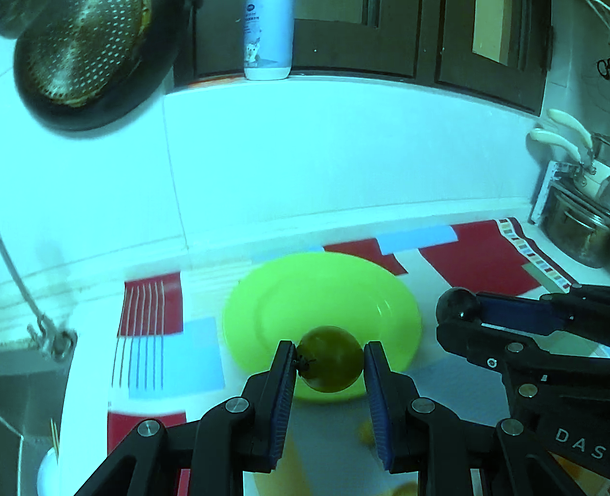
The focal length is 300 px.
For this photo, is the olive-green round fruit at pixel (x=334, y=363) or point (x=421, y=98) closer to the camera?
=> The olive-green round fruit at pixel (x=334, y=363)
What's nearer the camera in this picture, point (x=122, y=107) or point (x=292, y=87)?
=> Point (x=122, y=107)
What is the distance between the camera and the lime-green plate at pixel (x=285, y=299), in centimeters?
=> About 35.2 cm
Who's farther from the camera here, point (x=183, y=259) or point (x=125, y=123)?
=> Point (x=183, y=259)
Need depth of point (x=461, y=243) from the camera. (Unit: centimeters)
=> About 45.9 cm
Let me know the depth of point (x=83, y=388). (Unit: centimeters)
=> About 23.8 cm
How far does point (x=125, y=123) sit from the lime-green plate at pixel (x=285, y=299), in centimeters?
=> About 28.8 cm
